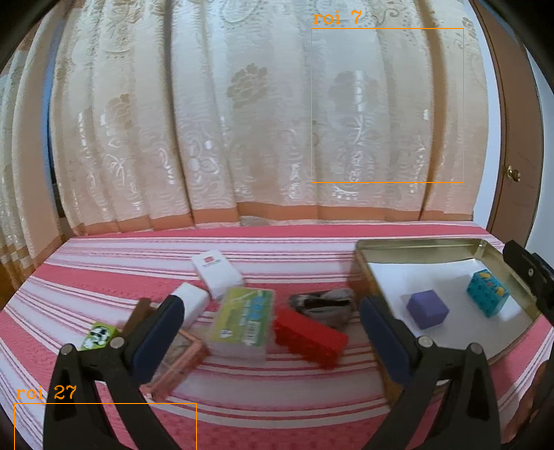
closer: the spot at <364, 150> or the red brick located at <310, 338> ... The red brick located at <310, 338>.
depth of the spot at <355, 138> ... 335 mm.
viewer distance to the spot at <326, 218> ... 419 mm.
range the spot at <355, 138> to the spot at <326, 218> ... 171 mm.
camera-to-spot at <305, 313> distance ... 179 mm.
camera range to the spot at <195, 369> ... 151 mm.
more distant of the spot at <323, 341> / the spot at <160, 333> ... The spot at <323, 341>.
